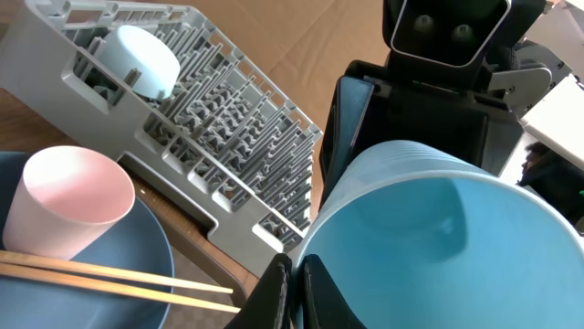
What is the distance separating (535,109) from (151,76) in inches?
18.13

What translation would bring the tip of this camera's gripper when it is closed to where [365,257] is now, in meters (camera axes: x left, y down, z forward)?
(-0.032, 0.006, 0.033)

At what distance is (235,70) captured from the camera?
0.782 metres

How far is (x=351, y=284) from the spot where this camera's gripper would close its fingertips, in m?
0.039

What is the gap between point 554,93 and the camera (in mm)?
279

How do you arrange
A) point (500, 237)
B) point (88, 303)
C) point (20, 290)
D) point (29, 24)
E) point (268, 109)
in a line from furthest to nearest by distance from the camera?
point (268, 109) > point (29, 24) > point (88, 303) > point (20, 290) > point (500, 237)

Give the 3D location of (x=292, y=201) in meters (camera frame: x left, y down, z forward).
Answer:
(0.003, 0.066, 0.540)

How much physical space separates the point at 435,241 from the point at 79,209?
23.6 centimetres

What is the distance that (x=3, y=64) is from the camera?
12.59 inches

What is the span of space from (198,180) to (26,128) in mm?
191

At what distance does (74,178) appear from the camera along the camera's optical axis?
0.749 ft

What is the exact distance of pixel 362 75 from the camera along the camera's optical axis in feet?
0.621

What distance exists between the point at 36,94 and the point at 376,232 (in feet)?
1.313

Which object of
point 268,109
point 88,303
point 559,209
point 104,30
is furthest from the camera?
point 268,109

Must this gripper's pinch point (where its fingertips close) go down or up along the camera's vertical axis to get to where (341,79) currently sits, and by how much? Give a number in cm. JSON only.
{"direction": "up", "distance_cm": 8.4}

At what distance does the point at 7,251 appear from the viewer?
8.61 inches

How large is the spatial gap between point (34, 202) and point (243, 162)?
39.3 centimetres

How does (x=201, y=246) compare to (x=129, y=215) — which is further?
(x=201, y=246)

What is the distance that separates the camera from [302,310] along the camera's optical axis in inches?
3.29

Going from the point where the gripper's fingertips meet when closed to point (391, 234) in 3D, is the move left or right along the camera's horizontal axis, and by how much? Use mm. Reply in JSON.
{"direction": "right", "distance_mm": 45}

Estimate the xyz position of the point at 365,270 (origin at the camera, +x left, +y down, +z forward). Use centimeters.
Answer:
(-3.0, 4.5, 12.6)

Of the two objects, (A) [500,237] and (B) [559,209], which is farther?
(B) [559,209]

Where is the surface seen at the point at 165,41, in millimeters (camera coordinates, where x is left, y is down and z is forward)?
(279, -268, 639)

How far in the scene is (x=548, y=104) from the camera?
0.284 meters

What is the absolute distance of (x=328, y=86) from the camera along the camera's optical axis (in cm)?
88.7

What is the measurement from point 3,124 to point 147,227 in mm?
186

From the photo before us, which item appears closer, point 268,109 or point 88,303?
point 88,303
